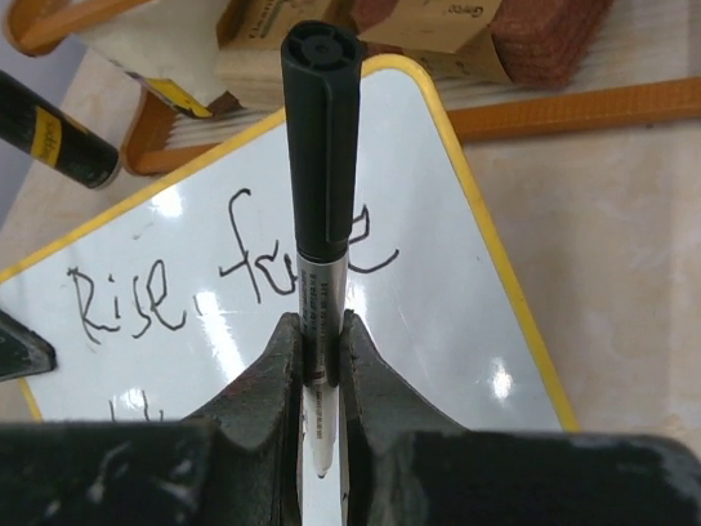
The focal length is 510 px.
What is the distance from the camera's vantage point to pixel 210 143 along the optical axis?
1.542 feet

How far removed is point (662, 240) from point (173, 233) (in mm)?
252

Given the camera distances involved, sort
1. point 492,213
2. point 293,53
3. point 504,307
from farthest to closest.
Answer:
1. point 492,213
2. point 504,307
3. point 293,53

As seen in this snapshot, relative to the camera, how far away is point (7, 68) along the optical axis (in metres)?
0.686

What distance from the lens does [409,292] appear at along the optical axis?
219mm

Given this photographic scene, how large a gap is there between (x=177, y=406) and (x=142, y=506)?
26.3 cm

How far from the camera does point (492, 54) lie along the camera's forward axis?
0.944 feet

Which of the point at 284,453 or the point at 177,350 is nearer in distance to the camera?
the point at 284,453

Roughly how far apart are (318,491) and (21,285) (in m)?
0.211

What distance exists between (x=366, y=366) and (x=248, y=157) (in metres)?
0.151

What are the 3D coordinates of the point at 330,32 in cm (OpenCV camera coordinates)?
(-0.3, -3.4, 7.4)

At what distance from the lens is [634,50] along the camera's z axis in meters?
0.306

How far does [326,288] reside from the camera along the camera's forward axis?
0.358 feet

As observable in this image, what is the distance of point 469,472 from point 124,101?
0.684m

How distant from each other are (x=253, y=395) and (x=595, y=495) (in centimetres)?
6.8

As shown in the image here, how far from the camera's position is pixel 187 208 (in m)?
0.248

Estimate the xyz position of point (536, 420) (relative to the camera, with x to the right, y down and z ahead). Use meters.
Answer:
(0.078, 0.066, 0.214)

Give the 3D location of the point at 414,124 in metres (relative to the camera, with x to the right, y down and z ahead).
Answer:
(0.026, -0.056, 0.204)

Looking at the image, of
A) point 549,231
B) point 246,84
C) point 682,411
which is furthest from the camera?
point 246,84

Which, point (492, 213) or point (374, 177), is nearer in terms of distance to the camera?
point (374, 177)

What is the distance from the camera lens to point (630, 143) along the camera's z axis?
28.8 cm

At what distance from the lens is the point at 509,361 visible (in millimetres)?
212
